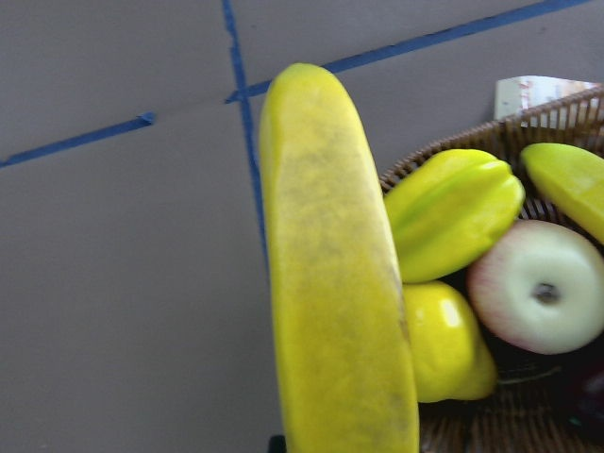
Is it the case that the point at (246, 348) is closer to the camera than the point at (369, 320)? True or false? false
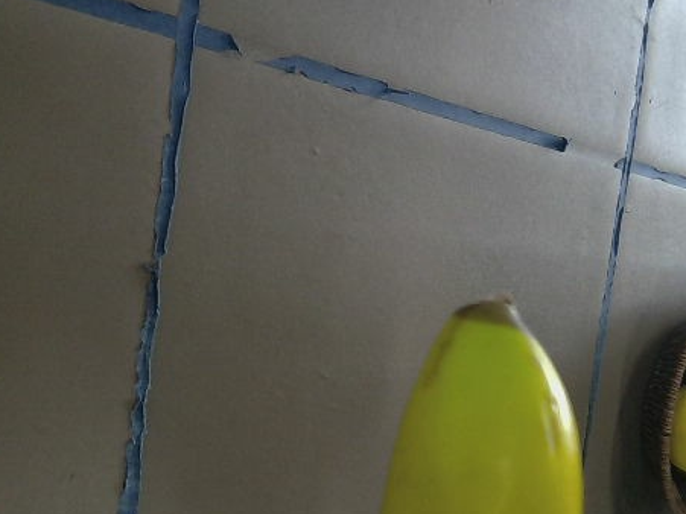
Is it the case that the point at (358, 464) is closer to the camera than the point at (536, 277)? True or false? true
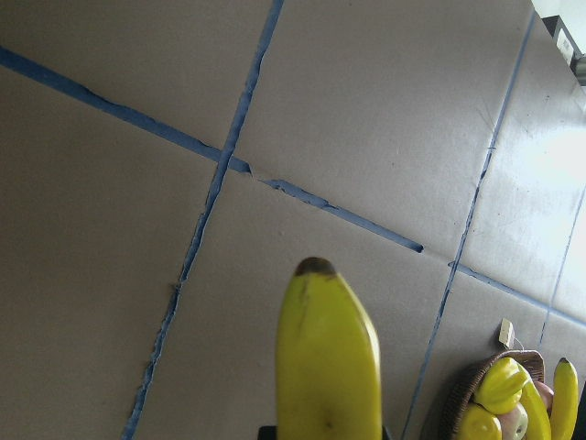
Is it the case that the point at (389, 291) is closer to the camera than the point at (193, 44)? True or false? false
